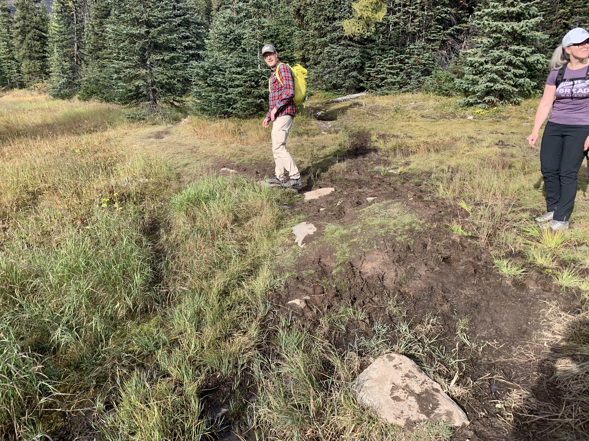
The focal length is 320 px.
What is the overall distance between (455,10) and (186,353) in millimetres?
23294

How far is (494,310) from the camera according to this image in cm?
283

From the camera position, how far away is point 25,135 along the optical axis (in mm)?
10211

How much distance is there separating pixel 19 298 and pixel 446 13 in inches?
913

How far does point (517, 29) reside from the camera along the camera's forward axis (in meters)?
10.5

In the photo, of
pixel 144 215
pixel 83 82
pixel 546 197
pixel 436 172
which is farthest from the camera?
pixel 83 82

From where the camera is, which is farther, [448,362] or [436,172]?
[436,172]

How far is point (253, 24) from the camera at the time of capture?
408 inches

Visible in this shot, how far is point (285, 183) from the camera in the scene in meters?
5.71

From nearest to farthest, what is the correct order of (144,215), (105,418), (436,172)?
(105,418)
(144,215)
(436,172)

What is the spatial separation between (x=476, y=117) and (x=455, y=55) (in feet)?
33.0

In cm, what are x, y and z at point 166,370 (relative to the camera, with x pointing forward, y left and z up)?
(256, 104, -122)

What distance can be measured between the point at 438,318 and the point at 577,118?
8.53 ft

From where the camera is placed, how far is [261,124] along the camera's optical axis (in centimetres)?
1027

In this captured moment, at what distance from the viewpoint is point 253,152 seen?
8.08m

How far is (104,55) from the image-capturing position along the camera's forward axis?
1992cm

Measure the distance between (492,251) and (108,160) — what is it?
7.49 meters

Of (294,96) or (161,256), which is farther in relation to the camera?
(294,96)

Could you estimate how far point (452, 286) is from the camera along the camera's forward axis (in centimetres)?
315

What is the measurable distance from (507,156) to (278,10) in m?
14.1

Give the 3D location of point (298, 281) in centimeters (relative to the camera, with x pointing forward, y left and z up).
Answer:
(350, -4, -67)

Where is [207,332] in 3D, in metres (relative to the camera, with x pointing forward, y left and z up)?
(2.86, 0.79, -1.02)

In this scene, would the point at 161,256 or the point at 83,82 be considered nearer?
the point at 161,256
